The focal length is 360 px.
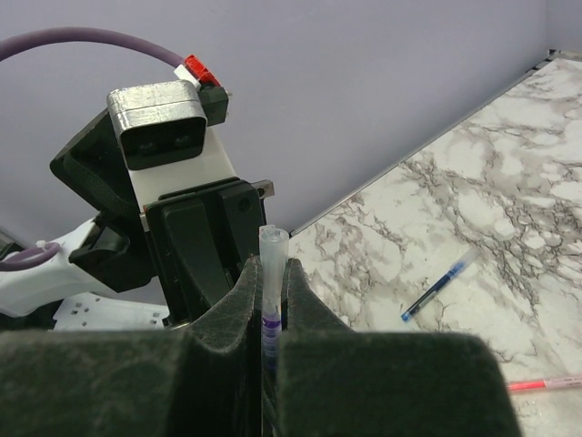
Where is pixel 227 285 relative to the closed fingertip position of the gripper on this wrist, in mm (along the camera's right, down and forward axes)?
(-29, 14, 39)

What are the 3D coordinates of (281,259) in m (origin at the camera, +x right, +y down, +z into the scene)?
(-0.005, 0.014, 0.135)

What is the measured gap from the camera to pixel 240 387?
0.207ft

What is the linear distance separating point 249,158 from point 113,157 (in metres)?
0.423

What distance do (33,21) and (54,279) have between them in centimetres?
33.9

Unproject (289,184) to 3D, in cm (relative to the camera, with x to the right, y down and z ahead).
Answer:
(-0.8, -7.2, 70.6)

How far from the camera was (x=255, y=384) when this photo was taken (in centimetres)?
8.5

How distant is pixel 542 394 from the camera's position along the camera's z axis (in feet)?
1.174

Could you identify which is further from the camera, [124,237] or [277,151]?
[277,151]

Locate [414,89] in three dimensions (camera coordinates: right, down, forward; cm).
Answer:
(23.3, -25.4, 68.6)

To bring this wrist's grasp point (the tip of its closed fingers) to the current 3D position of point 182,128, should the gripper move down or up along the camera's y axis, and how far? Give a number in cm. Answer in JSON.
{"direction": "up", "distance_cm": 6.5}

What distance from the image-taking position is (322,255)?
637 millimetres

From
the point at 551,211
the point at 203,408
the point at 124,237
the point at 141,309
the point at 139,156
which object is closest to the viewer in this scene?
the point at 203,408

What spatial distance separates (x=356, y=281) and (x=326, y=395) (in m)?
0.549

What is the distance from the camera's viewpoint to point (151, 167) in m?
0.195

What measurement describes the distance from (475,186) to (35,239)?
73.8cm

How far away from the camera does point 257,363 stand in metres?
0.087

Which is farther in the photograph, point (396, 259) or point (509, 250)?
point (396, 259)

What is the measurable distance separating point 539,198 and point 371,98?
0.329m

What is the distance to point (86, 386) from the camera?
30 millimetres

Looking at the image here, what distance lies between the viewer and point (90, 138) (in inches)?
8.99

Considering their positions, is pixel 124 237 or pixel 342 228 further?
pixel 342 228

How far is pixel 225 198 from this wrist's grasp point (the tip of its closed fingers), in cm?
6.1

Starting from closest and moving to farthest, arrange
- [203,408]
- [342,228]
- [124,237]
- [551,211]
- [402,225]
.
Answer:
1. [203,408]
2. [124,237]
3. [551,211]
4. [402,225]
5. [342,228]

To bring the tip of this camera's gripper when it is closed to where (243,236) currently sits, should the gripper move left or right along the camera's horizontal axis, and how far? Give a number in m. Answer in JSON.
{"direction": "left", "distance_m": 0.022}

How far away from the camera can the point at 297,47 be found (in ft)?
1.899

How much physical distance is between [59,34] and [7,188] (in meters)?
0.480
